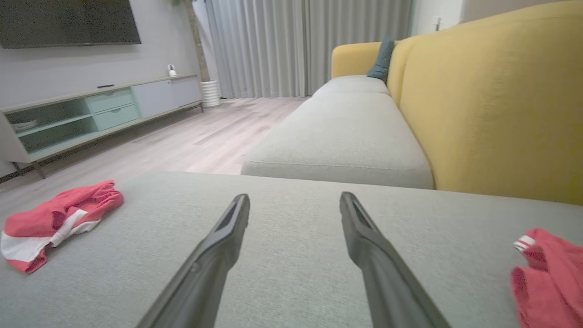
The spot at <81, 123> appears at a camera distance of 1873 millimetres.
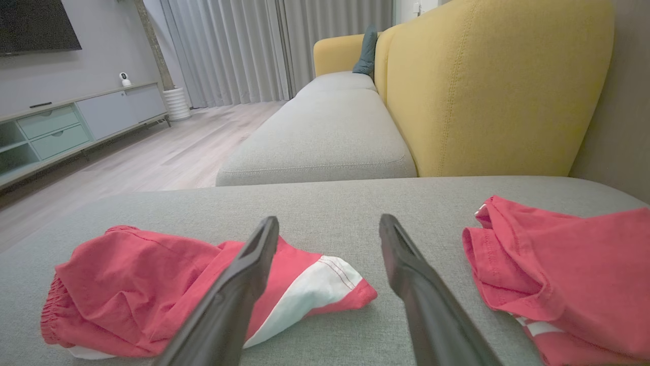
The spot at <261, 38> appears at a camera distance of 3339 millimetres.
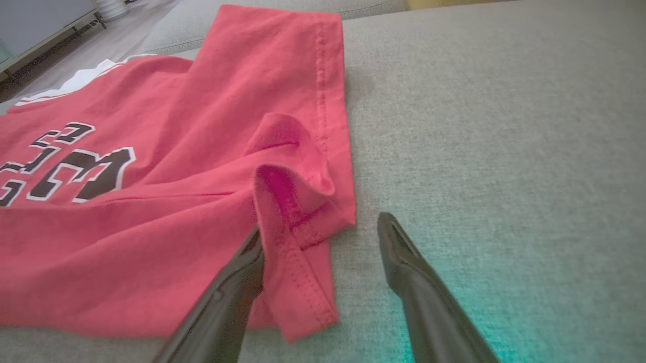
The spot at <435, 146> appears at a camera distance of 127 millimetres.
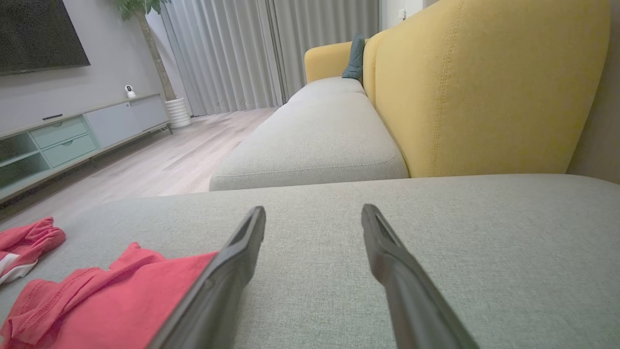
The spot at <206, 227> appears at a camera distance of 361 millimetres.
